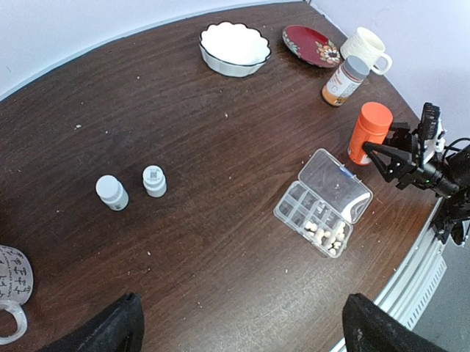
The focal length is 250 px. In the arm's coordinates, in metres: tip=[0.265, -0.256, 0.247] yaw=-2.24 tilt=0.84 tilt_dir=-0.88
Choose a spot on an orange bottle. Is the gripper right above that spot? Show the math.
Orange bottle: at (376, 117)
Going straight down, the gripper lands at: (203, 289)
Offset right in the image ≈ 0.235 m
Offset up in the image ≈ 0.235 m
Image right, in the arm's axes = (cos(yaw), sin(yaw)) = (cos(-2.24), sin(-2.24)) = (-0.620, -0.784)
Image up, in the arm's axes = (-sin(yaw), cos(yaw)) = (0.784, -0.620)
Move = offset right × image right + offset up × image up = 0.235 × (-0.620, -0.784) + 0.235 × (0.784, -0.620) = (0.039, -0.330) m
Target = tip + move = (0.265, -0.256) + (0.039, -0.330) = (0.304, -0.586) m
Length of the move = √(0.039² + (-0.330)²) = 0.332 m
Lined up (within 0.02 m)? 0.332 ≥ 0.02, so no
